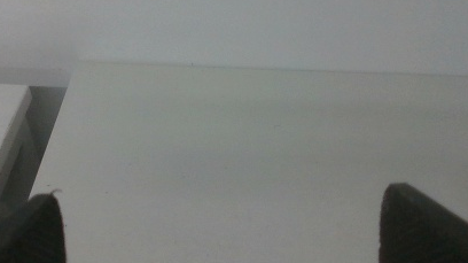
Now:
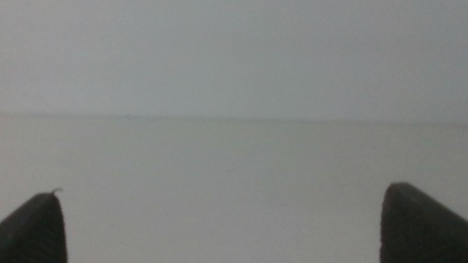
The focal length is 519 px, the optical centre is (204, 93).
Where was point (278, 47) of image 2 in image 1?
[328, 15]
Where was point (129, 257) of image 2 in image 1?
[195, 205]
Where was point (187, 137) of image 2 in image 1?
[243, 89]
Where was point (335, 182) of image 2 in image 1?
[364, 141]
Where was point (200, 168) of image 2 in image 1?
[252, 122]
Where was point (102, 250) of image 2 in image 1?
[175, 198]
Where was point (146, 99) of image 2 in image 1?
[209, 52]
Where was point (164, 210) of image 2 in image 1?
[222, 163]
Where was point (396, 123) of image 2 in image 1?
[432, 78]
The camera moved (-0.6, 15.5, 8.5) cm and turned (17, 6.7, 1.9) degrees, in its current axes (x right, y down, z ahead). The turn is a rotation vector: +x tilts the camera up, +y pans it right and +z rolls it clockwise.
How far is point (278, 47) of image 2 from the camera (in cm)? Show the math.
In image 1: (328, 15)
Lens distortion: small
Corrected for the turn = (328, 15) rotated by (-17, -6.7, -1.9) degrees = (265, 167)
Shift in y = 167 - 47 = 120 px
Pixels from centre = 167 - 93 = 74 px
Depth = (focal length * move down - pixels from centre * move ahead) / shift = (519 * 15.5 - 74 * 8.5) / 120 = (8044.5 - 629) / 120 = 7415.5 / 120 = 61.8 cm
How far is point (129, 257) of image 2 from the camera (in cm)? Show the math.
In image 1: (195, 205)
Lens distortion: small
Corrected for the turn = (195, 205) rotated by (-17, -6.7, -1.9) degrees = (136, 386)
Shift in y = 386 - 257 = 129 px
Pixels from centre = 386 - 93 = 293 px
Depth = (focal length * move down - pixels from centre * move ahead) / shift = (519 * 15.5 - 293 * 8.5) / 129 = (8044.5 - 2490.5) / 129 = 5554 / 129 = 43.1 cm
